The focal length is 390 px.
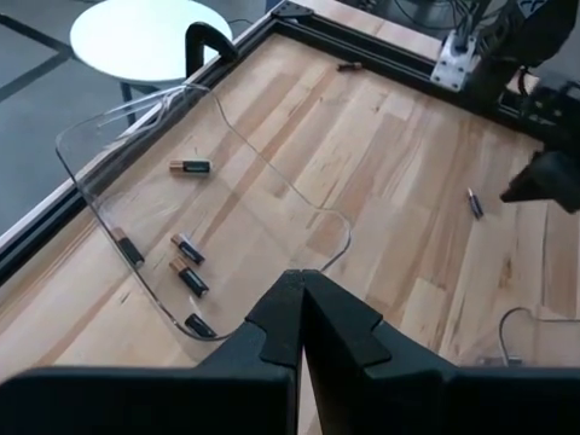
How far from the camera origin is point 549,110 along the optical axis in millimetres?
402

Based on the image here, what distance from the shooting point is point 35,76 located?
187.9cm

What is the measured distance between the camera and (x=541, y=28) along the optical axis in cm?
53.5

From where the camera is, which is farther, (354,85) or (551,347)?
(354,85)

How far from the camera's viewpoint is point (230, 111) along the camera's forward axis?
0.57 meters

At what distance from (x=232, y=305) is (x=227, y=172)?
180 millimetres

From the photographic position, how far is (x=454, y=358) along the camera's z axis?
1.309ft

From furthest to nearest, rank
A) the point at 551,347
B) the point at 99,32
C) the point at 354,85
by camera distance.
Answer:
the point at 99,32
the point at 354,85
the point at 551,347

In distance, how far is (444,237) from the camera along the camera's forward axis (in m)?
0.49

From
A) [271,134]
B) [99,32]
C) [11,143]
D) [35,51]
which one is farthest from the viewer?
[35,51]

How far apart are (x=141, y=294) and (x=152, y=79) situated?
67.3cm

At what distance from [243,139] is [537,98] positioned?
33.9cm

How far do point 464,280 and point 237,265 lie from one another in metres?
0.26

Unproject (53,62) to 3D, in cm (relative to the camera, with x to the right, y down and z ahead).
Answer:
(-123.0, -80.9, 196.5)

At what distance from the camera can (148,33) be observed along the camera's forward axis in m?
1.00

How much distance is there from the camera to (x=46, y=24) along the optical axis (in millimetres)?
2143

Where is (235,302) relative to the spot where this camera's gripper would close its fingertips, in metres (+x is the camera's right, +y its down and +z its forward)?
(-0.061, 0.067, 0.287)

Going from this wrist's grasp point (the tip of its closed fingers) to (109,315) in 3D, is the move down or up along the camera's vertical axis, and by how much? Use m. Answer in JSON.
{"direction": "down", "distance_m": 0.075}

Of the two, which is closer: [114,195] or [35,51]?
[114,195]

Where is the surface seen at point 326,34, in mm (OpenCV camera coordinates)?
(66, -333, 716)

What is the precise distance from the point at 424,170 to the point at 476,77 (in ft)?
0.67

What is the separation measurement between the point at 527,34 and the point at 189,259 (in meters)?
0.54

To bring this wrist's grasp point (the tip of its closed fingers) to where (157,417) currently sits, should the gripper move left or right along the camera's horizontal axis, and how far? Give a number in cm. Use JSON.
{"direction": "left", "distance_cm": 1.6}

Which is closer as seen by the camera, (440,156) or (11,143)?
(440,156)

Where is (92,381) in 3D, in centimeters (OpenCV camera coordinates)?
(-1.7, 1.4, 3.3)

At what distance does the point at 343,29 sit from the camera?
71.3 cm

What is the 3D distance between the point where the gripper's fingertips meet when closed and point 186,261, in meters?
0.33
